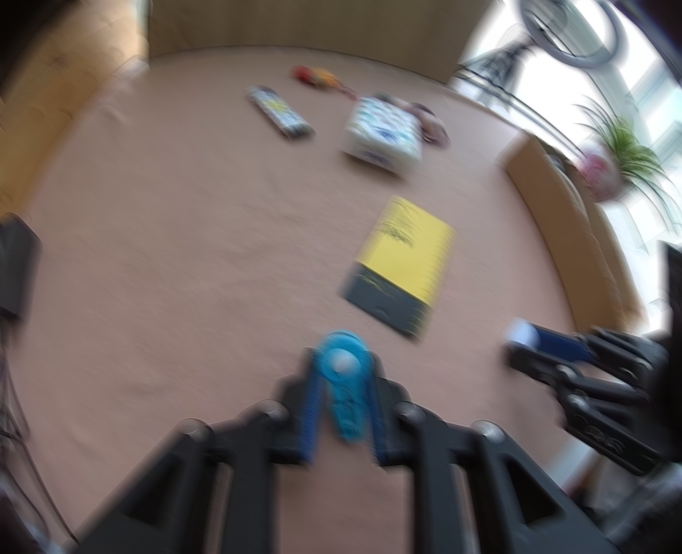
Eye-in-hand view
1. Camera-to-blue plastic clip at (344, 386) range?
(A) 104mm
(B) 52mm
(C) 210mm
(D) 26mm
(A)
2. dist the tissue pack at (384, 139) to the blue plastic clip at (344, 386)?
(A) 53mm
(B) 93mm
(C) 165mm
(C)
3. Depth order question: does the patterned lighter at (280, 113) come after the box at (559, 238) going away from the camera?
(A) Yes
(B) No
(B)
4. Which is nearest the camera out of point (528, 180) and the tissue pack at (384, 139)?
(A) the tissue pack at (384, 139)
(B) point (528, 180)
(A)
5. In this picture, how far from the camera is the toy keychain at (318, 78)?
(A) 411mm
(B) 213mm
(B)
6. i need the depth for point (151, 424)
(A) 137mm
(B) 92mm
(B)
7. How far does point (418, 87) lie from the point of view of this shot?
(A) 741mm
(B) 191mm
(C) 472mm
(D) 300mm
(D)
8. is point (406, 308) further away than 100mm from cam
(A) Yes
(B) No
(A)
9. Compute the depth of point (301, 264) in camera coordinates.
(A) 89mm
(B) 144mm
(B)
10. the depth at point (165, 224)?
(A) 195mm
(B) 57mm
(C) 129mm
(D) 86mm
(C)
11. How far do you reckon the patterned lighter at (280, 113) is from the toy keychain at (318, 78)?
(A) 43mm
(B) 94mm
(B)
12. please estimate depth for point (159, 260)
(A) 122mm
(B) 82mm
(A)
